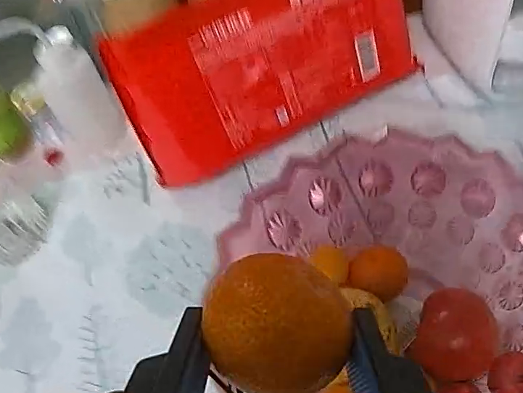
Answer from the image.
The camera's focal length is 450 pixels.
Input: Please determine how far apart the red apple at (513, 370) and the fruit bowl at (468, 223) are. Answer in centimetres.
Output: 13.1 centimetres.
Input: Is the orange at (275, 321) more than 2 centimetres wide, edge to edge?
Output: Yes.
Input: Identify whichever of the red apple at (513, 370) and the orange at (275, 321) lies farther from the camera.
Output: The red apple.
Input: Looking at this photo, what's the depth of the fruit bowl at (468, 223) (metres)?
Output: 0.335 metres.
